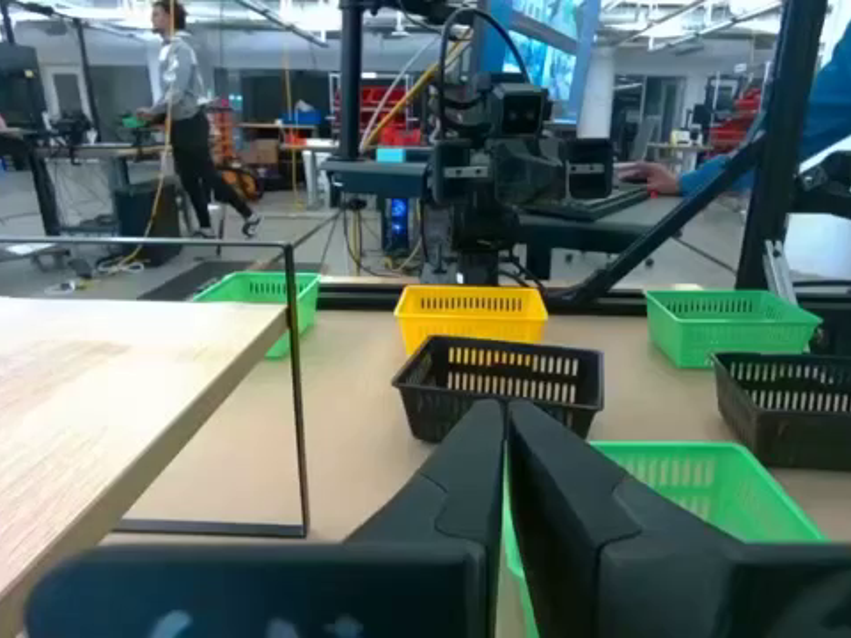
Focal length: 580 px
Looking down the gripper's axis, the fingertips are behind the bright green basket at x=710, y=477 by 257 millimeters.
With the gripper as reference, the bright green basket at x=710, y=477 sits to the right.
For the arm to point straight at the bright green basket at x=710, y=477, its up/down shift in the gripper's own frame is 191 millimeters down.
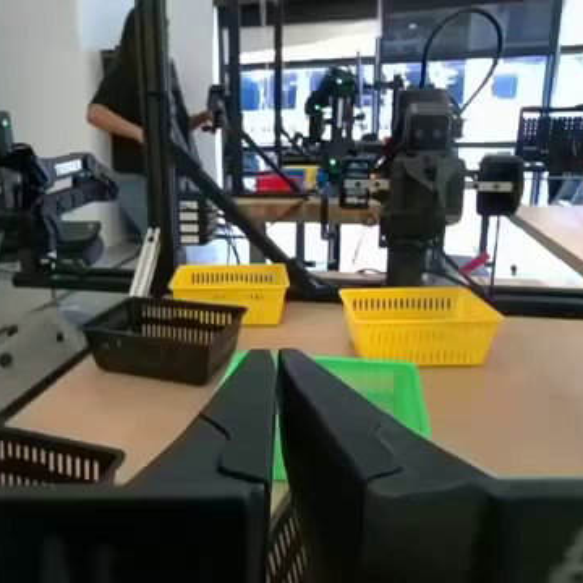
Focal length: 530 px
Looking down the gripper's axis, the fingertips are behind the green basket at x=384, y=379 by 294 millimeters.
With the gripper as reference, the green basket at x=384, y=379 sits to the right.
